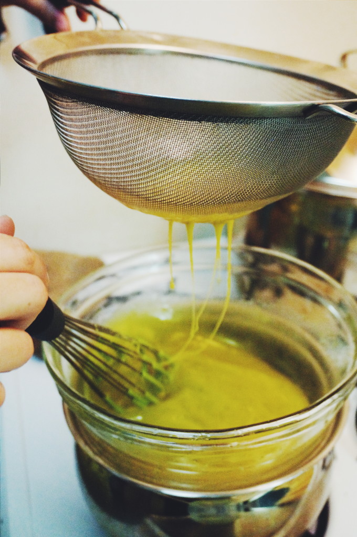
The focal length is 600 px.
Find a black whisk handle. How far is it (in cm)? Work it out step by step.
Pixel: (47, 322)
Edges: (37, 339), (58, 307)
Span in pixels = √((58 − 37)² + (339 − 307)²) = 38 px
Physical span ≈ 2.6 cm
Depth = focal length × physical span ÷ span in pixels = 600 × 2.6 ÷ 38 = 41.1 cm
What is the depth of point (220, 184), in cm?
41.0
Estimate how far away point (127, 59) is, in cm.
49.1
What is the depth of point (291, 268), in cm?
56.9
